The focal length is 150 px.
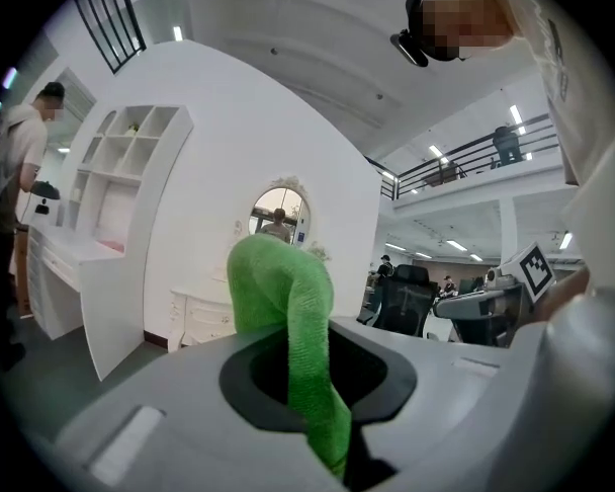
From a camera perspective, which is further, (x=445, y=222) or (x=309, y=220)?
(x=445, y=222)

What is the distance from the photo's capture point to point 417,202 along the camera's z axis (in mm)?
3062

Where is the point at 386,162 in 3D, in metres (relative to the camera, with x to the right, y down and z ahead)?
(3.039, -3.229, 5.021)

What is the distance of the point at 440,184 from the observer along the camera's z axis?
2.64m

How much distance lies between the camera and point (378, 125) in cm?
413.8

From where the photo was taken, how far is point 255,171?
111.8 cm

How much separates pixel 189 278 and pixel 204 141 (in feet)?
3.71

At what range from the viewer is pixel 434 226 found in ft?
12.35

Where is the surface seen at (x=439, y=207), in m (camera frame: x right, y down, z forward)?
(2.755, -0.820, 2.526)

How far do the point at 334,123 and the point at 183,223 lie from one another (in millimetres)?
5885

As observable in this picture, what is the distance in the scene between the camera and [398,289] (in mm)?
1409

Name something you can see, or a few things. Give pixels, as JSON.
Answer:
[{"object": "cloth", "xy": [290, 324]}]

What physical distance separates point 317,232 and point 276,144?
850 millimetres

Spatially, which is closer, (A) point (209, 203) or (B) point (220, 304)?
(B) point (220, 304)

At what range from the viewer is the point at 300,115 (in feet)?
4.11

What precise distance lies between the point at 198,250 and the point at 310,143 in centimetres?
131.7

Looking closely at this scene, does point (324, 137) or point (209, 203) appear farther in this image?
point (324, 137)

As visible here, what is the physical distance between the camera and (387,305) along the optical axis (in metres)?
1.40
